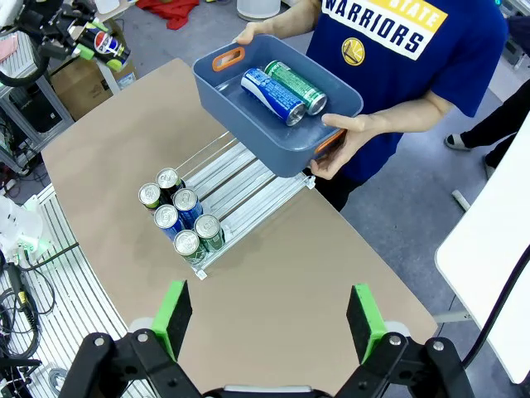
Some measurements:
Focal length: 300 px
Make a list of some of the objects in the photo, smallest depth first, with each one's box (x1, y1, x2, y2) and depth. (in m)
green soda can: [264, 61, 327, 115], 0.522 m
blue soda can: [241, 68, 306, 126], 0.532 m
green soda can: [174, 230, 207, 265], 0.578 m
green soda can: [195, 215, 225, 252], 0.592 m
blue soda can: [154, 205, 186, 241], 0.595 m
blue soda can: [173, 188, 203, 230], 0.607 m
white table: [435, 117, 530, 383], 0.743 m
silver metal rack: [8, 185, 155, 398], 0.763 m
silver metal rack: [176, 132, 315, 279], 0.777 m
cardboard box: [51, 58, 112, 120], 1.587 m
cardboard box: [106, 19, 137, 90], 1.835 m

